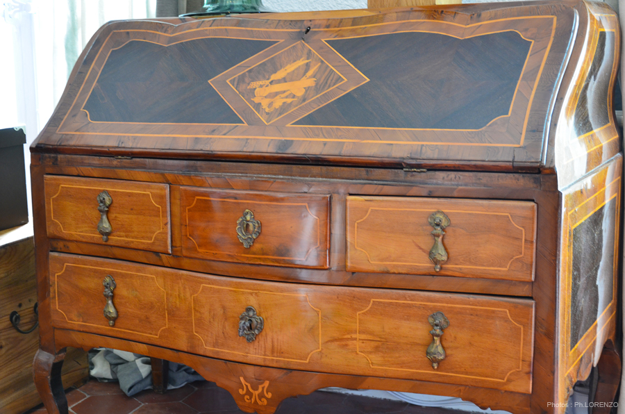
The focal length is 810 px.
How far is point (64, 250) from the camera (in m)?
1.581
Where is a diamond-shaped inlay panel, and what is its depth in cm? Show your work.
Location: (286, 82)
Edges: (240, 94), (332, 68)
Size in pixels = sqrt((332 - 240)^2 + (94 - 68)^2) = 96 px
True size: about 17.4 cm
Distance from the camera = focal length * true size / size in pixels = 810 * 17.4 / 96 = 146.8 cm
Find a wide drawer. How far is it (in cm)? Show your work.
Location: (300, 323)
Edges: (53, 292), (529, 351)
Size in pixels = sqrt((529 - 53)^2 + (351 - 292)^2) = 480 px
True size: about 83.3 cm
Distance from the camera = focal length * true size / size in pixels = 810 * 83.3 / 480 = 140.6 cm
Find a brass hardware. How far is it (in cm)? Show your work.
Location: (438, 236)
Edges: (437, 271), (439, 210)
Size in pixels = sqrt((439 - 437)^2 + (271 - 210)^2) = 61 px
True size: about 9.7 cm
Distance from the camera = focal length * true size / size in pixels = 810 * 9.7 / 61 = 128.8 cm
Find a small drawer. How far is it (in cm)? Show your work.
Location: (442, 237)
Edges: (348, 233), (534, 241)
Size in pixels = sqrt((534 - 348)^2 + (241 - 233)^2) = 186 px
True size: about 30.1 cm
Distance from the camera = focal length * true size / size in pixels = 810 * 30.1 / 186 = 131.1 cm
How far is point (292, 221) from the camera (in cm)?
137.4
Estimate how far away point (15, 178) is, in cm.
190.0
